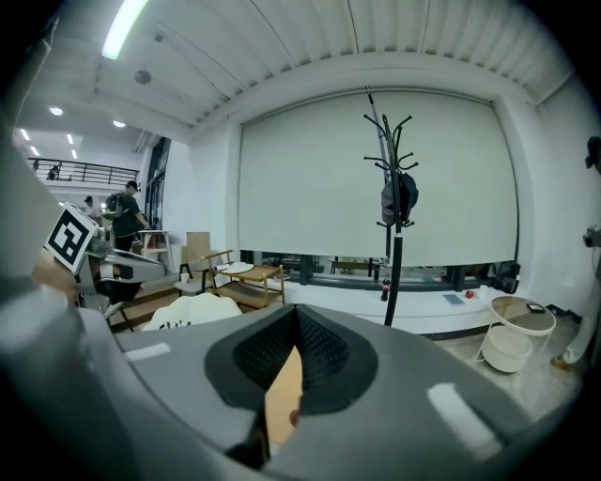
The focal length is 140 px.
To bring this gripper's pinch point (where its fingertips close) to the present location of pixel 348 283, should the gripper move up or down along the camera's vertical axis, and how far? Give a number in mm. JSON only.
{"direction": "down", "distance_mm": 468}

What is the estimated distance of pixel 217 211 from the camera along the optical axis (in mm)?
1662

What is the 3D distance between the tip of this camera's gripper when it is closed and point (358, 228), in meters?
1.263

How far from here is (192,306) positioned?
0.980 metres

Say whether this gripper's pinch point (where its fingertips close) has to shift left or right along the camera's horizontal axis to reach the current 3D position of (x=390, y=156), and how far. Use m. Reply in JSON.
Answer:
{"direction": "right", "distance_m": 0.547}

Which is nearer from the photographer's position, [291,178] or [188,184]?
[291,178]

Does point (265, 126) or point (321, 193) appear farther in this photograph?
point (265, 126)

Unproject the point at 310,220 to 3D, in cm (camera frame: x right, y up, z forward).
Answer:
(13.5, 13.0, 140.8)

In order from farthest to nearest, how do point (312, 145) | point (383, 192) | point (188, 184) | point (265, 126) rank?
1. point (188, 184)
2. point (265, 126)
3. point (312, 145)
4. point (383, 192)

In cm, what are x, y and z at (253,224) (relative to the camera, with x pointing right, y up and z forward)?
(-53.3, 11.3, 169.3)

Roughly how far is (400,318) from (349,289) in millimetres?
545

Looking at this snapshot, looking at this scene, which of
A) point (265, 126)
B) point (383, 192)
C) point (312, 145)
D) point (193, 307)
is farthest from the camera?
point (265, 126)

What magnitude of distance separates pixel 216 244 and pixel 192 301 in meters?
0.818

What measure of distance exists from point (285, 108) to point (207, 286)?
224.5 cm

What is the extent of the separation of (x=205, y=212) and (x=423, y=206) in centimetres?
250.4

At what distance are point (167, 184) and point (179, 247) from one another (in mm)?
1661

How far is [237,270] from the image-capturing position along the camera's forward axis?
1.129 m

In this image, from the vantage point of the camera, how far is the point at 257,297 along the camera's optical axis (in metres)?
1.111

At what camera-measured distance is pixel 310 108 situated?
4.382ft

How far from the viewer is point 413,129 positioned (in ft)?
3.107

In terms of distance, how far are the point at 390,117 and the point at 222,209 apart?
2.108 meters

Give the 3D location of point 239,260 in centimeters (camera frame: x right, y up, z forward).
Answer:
(-75.9, -36.6, 180.8)

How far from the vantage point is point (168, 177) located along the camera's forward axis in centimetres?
243.5

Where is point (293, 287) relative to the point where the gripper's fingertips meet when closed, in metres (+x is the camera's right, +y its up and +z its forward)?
(-0.030, -0.528, 1.375)

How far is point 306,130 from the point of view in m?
1.371

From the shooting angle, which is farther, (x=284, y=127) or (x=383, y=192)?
(x=284, y=127)

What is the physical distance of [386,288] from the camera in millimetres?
1019
